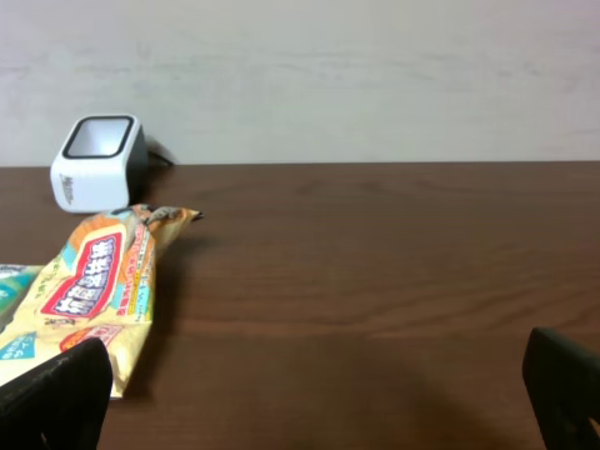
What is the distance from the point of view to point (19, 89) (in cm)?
55.9

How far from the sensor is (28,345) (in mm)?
264

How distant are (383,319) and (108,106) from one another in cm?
47.9

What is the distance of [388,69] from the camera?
1.769 ft

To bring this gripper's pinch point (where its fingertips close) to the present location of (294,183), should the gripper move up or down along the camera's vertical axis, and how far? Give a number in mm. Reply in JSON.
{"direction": "up", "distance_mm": 91}

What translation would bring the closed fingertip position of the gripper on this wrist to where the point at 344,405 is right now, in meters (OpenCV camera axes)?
(0.027, 0.084, 0.170)

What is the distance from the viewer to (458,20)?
1.666ft

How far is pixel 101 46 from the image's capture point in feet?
1.74

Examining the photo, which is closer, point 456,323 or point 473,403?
point 473,403

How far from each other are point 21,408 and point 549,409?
98 millimetres

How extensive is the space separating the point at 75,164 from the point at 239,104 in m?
0.22

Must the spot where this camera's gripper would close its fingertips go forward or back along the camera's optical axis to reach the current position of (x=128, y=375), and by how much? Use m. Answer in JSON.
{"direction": "forward", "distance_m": 0.163}

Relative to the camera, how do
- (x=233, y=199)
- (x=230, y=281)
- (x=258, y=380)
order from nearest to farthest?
(x=258, y=380) < (x=230, y=281) < (x=233, y=199)

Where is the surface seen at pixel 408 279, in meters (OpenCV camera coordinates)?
(0.101, 0.051, 0.375)

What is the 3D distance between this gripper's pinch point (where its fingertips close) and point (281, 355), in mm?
217

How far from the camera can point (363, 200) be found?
50.7 centimetres

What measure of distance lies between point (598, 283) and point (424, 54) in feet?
1.12

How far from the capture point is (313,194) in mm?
523

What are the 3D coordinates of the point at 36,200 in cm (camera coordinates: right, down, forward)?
(-33.5, -3.1, 52.1)

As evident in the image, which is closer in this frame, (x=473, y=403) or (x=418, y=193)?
(x=473, y=403)

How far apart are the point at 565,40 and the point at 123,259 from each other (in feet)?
1.94

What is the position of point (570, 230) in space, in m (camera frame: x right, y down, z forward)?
(0.301, 0.006, 0.440)

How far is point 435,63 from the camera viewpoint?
0.54m

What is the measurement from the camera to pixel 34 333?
0.907 ft

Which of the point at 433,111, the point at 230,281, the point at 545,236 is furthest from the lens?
the point at 433,111

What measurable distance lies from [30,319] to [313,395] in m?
0.21

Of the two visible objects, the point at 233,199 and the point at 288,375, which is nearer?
the point at 288,375
